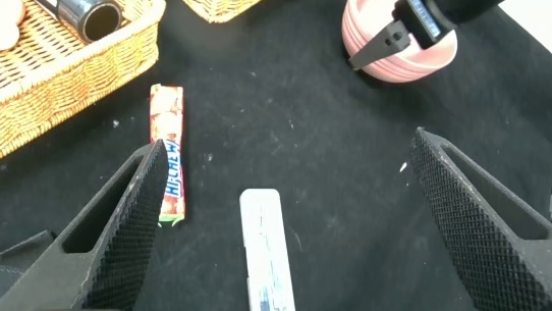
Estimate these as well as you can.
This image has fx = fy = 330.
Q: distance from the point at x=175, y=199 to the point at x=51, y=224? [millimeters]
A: 94 mm
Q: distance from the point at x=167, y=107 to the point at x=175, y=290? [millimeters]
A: 156 mm
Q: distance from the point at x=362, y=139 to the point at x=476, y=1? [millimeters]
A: 168 mm
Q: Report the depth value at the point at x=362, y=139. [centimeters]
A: 38.8 cm
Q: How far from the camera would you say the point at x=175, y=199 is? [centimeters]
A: 26.5 cm
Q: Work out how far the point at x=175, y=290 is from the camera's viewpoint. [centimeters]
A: 25.3 cm
